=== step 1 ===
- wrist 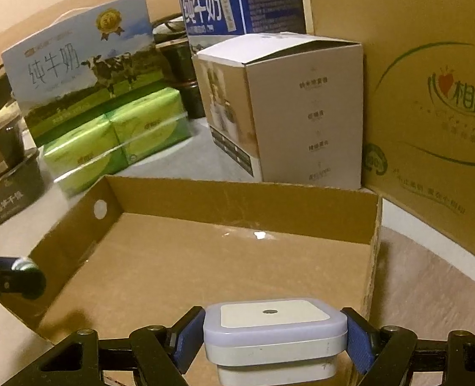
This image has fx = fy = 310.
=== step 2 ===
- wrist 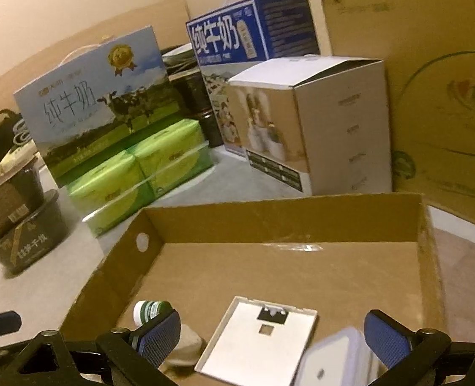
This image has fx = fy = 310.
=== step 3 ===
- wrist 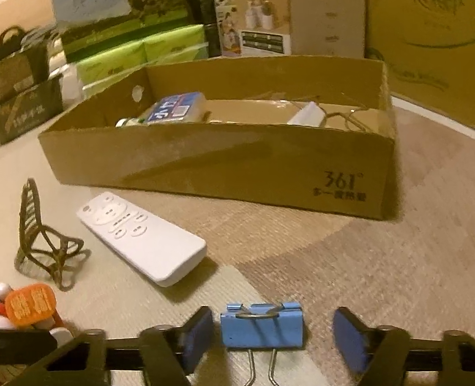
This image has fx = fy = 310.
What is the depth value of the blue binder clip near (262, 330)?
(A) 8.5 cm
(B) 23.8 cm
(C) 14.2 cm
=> C
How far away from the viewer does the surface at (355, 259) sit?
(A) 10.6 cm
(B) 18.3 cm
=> B
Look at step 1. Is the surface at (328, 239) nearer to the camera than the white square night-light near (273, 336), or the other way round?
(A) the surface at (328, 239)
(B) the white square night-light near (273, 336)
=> B
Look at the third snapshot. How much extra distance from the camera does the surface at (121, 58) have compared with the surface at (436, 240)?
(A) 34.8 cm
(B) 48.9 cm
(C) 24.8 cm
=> A
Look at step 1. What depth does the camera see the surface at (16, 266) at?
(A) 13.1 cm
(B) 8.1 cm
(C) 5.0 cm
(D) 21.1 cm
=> D
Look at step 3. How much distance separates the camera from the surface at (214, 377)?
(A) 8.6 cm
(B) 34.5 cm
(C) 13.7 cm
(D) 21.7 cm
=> C
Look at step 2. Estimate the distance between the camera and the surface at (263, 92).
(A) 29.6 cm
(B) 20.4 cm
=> A
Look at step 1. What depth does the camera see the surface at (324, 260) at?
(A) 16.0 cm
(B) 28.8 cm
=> B
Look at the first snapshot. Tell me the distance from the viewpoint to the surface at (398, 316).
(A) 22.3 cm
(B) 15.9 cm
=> A
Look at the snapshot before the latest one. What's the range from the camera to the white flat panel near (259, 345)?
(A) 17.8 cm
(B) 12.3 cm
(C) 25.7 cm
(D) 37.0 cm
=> C
